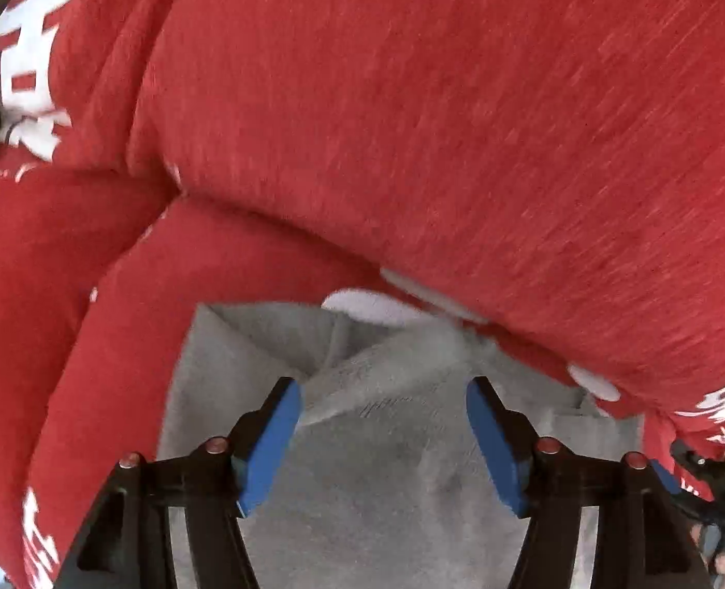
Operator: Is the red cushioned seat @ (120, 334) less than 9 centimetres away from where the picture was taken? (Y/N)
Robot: N
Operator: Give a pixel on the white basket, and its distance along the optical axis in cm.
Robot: I'd need a view that shows the white basket, and this one doesn't.
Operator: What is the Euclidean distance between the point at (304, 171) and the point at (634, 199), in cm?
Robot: 13.8 centimetres
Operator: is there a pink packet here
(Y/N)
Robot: N
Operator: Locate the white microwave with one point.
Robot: I can't answer that: there isn't a white microwave in the photo.
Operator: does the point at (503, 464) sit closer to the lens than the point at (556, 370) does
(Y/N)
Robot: Y
